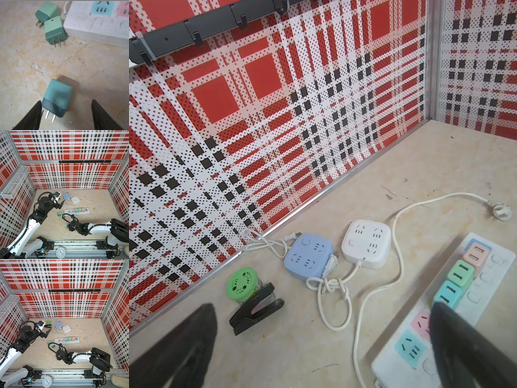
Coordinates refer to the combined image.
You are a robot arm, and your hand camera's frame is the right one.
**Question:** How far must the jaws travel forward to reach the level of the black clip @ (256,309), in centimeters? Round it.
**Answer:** 24

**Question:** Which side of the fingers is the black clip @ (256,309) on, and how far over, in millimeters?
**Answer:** left 132

